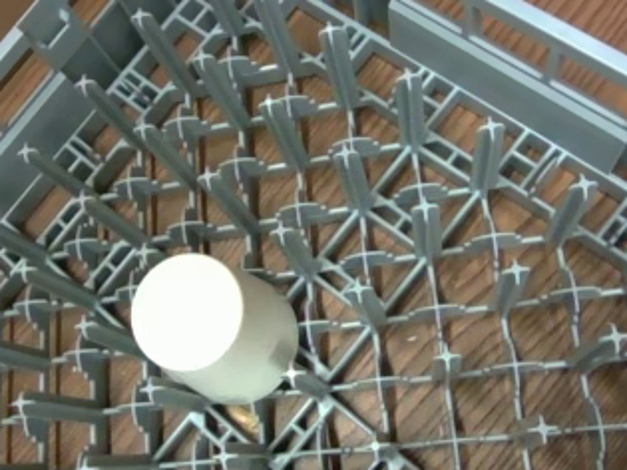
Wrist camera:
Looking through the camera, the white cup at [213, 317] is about 12 inches away.
